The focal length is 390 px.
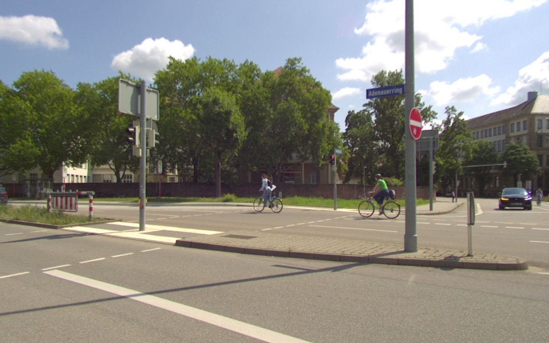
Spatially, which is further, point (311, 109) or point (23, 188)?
point (23, 188)

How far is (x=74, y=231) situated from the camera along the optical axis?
1202 centimetres

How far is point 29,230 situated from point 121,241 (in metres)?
5.04

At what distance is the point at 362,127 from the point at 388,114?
808 cm

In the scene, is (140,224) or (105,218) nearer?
(140,224)

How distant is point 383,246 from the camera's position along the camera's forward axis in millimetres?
8123

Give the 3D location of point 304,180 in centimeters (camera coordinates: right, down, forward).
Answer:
(517, 150, 6727)

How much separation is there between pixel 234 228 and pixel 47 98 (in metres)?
50.2

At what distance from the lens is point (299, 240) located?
9.14 meters

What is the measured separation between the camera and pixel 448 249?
302 inches

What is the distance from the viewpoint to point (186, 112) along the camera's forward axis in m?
46.9

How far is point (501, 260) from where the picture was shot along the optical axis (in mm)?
6726

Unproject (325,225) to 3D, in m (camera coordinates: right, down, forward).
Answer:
(1.75, 1.83, 13.64)

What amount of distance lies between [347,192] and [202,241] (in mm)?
47414

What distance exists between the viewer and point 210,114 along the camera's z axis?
33935mm

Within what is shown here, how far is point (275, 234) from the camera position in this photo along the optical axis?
11201 mm

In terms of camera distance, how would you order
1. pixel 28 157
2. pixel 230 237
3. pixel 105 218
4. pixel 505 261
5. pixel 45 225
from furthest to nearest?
pixel 28 157 > pixel 105 218 > pixel 45 225 > pixel 230 237 > pixel 505 261

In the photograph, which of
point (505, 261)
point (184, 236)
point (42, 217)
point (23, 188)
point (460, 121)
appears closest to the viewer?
point (505, 261)

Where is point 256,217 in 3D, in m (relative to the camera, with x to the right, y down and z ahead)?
(-0.84, 2.00, 17.18)

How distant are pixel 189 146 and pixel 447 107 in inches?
1735

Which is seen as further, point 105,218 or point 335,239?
point 105,218

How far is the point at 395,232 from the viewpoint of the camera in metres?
11.6

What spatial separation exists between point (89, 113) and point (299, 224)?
45913mm
